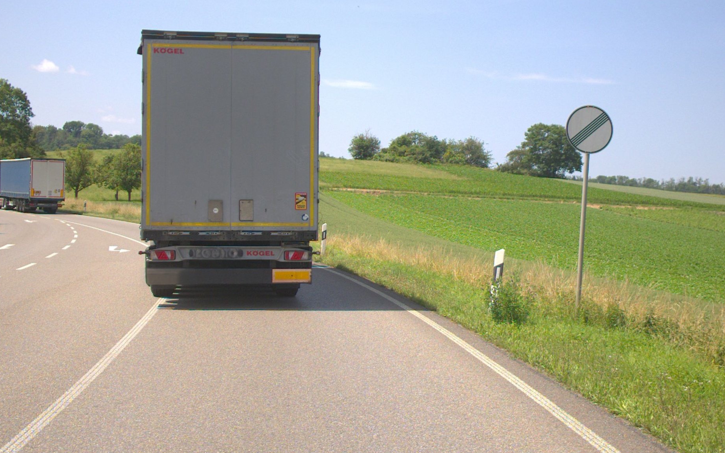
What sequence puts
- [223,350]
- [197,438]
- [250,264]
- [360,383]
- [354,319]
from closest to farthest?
[197,438] → [360,383] → [223,350] → [354,319] → [250,264]

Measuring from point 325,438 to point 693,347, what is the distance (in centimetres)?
700

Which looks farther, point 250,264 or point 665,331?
point 250,264

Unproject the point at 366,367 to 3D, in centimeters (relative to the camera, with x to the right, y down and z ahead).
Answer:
(4, 134, 1284)

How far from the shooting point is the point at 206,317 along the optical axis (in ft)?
59.1

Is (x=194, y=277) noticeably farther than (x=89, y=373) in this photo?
Yes

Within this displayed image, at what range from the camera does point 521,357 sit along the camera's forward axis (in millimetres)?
13743

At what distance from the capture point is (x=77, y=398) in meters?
10.5

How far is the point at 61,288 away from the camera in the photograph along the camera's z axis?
24052 millimetres

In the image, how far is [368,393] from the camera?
11.2 metres

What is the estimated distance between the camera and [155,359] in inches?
523

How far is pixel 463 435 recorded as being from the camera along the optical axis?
8.99 metres

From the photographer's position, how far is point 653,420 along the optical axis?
9.37m

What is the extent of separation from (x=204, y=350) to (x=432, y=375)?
2.95 meters

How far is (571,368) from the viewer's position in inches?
479

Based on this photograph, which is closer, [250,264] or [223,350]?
[223,350]

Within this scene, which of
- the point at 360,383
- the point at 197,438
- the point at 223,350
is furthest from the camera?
the point at 223,350

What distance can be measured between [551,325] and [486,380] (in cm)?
392

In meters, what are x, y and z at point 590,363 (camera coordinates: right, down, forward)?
(2.17, 1.29, 12.79)

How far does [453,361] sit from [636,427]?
4032 millimetres

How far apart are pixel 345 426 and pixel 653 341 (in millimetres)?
5814

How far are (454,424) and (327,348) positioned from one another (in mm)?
5045

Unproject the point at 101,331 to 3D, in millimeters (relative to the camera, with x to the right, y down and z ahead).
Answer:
(-3110, 1247, 16022)
